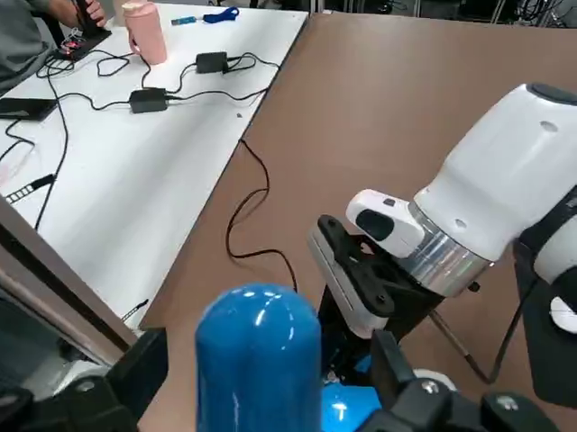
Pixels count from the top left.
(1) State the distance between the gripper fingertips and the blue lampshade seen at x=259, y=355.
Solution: 1.7 inches.
